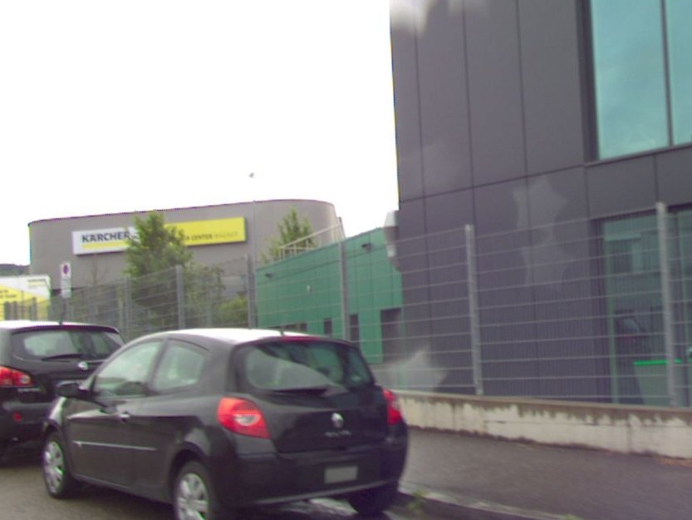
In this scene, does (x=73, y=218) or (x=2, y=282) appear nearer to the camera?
(x=2, y=282)

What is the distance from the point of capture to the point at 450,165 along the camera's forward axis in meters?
14.8

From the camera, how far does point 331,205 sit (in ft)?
187

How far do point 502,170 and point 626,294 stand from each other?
6283 millimetres

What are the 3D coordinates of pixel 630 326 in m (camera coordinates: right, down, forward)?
(2.83, 0.63, 7.88)

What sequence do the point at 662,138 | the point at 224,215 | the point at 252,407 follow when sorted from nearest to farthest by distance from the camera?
the point at 252,407 < the point at 662,138 < the point at 224,215

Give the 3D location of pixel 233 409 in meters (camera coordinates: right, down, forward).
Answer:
(-0.72, 0.97, 5.65)

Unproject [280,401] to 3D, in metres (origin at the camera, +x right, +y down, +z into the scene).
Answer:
(-0.42, 0.93, 5.70)

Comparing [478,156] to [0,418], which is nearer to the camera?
[0,418]

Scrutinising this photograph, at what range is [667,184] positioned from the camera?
11.8m

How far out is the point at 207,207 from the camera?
5657cm

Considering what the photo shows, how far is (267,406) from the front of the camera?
18.9 feet

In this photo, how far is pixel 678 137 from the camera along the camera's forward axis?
11.9m

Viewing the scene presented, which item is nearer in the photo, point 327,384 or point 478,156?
point 327,384

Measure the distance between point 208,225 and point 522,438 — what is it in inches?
1919

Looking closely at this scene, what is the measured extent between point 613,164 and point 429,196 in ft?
12.5

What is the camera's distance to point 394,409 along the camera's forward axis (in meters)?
6.24

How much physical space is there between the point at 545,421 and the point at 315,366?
124 inches

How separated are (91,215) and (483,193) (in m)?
48.9

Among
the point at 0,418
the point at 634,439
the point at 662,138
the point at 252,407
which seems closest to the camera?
the point at 252,407

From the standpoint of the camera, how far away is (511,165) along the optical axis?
13889mm

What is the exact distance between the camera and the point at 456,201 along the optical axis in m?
14.7

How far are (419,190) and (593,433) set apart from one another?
7871 millimetres
